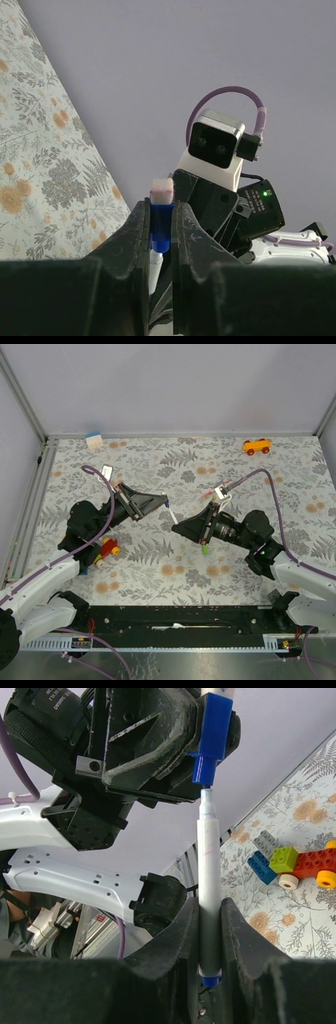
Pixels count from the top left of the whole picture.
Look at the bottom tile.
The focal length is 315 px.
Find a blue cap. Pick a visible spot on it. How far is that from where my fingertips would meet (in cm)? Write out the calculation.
Where the fingertips would meet: pixel (210, 904), depth: about 14.9 cm
Blue cap: pixel (215, 728), depth: about 11.8 cm
Forward = object depth - fingertip depth = 11.8 - 14.9 = -3.1 cm
Right of the fingertips: about 0.2 cm
Down from the fingertips: about -7.0 cm
Straight-line distance = sqrt(forward^2 + right^2 + down^2) = sqrt((-3.1)^2 + 0.2^2 + (-7.0)^2) = 7.7 cm
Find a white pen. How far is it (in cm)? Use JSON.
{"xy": [209, 876], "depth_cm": 12.8}
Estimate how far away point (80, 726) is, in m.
0.24
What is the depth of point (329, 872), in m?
0.41
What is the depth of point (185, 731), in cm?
11.6
